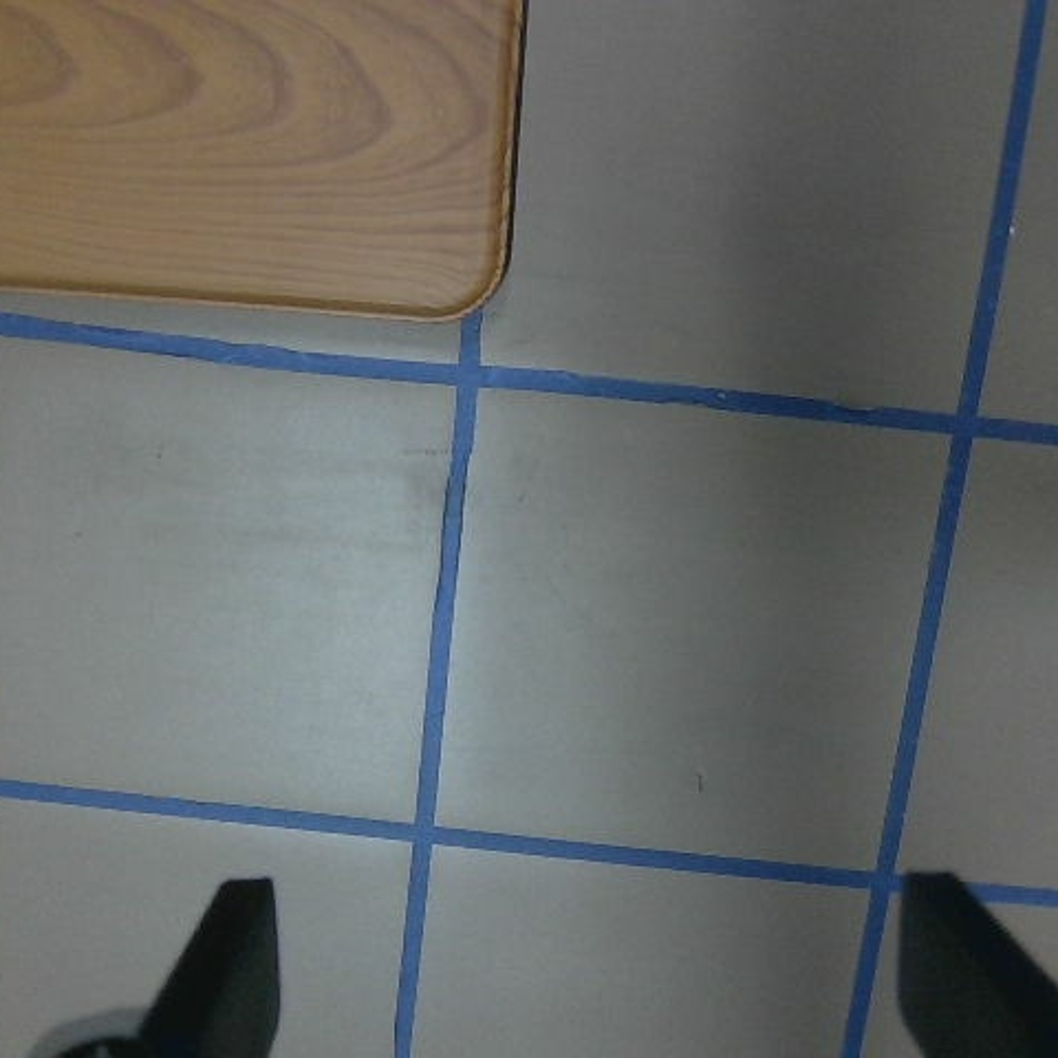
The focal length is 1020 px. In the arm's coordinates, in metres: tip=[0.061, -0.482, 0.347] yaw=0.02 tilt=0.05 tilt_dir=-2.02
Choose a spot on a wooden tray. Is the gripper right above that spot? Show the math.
Wooden tray: at (258, 153)
Where the gripper would land: (544, 539)
Offset right in the image ≈ -0.131 m
Offset up in the image ≈ 0.186 m
Image right, in the arm's axes = (cos(yaw), sin(yaw)) = (cos(0.02), sin(0.02)) = (1.000, 0.020)
Image up, in the arm's axes = (-sin(yaw), cos(yaw)) = (-0.020, 1.000)
Move = offset right × image right + offset up × image up = -0.131 × (1.000, 0.020) + 0.186 × (-0.020, 1.000) = (-0.135, 0.183) m
Goal = tip + move = (0.061, -0.482) + (-0.135, 0.183) = (-0.074, -0.299) m
Length of the move = √((-0.135)² + 0.183²) = 0.227 m
Lined up (within 0.02 m)? 0.227 ≥ 0.02, so no
